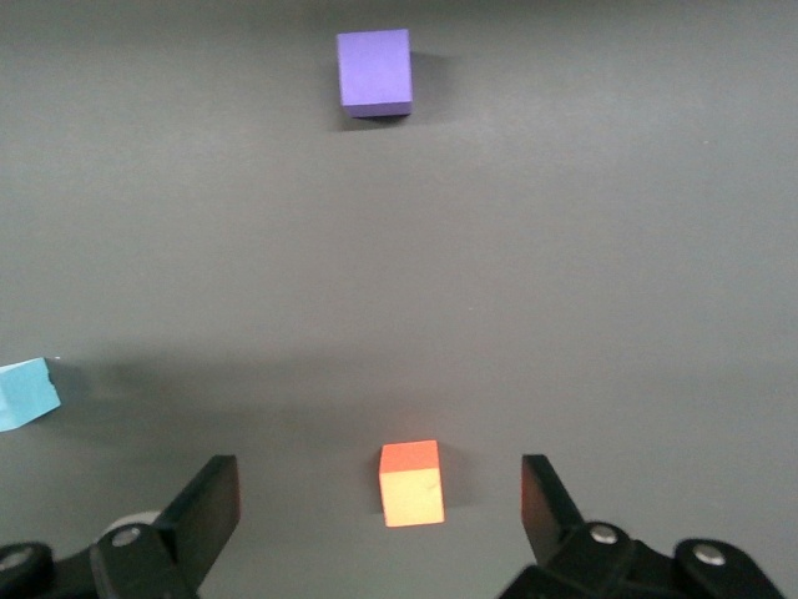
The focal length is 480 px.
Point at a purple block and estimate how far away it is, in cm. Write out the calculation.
Pixel: (373, 71)
Edge pixels: (338, 76), (410, 71)
Size in pixels = sqrt((410 - 338)**2 + (76 - 71)**2) = 72 px
Real size ~ 6.3 cm
Depth = focal length * real size / size in pixels = 480 * 6.3 / 72 = 42.0 cm
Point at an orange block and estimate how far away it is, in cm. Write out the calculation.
Pixel: (412, 484)
Edge pixels: (406, 442), (414, 524)
Size in pixels = sqrt((414 - 406)**2 + (524 - 442)**2) = 82 px
Real size ~ 8.5 cm
Depth = focal length * real size / size in pixels = 480 * 8.5 / 82 = 49.8 cm
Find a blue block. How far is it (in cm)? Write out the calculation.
Pixel: (26, 393)
Edge pixels: (13, 364), (32, 421)
Size in pixels = sqrt((32 - 13)**2 + (421 - 364)**2) = 60 px
Real size ~ 6.4 cm
Depth = focal length * real size / size in pixels = 480 * 6.4 / 60 = 51.2 cm
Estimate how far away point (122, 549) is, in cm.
10.3
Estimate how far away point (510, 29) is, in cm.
46.6
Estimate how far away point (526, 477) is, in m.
0.14
